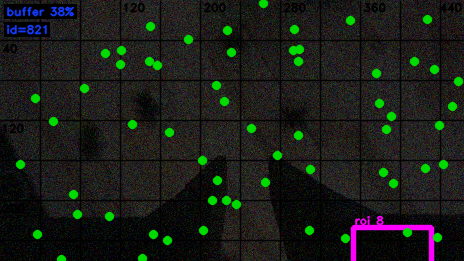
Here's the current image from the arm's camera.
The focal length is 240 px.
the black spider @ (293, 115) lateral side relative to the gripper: right
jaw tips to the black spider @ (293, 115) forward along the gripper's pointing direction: 11 centimeters
